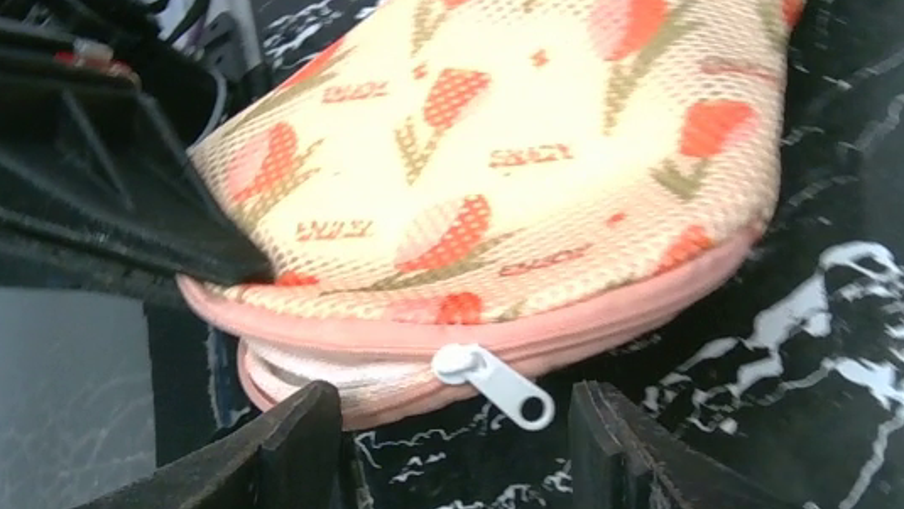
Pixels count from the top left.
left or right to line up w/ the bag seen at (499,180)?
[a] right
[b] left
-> a
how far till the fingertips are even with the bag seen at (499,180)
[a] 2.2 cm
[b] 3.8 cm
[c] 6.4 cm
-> c
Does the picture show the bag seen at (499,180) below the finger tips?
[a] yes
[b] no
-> b
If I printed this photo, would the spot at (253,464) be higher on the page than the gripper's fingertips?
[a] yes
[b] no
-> b
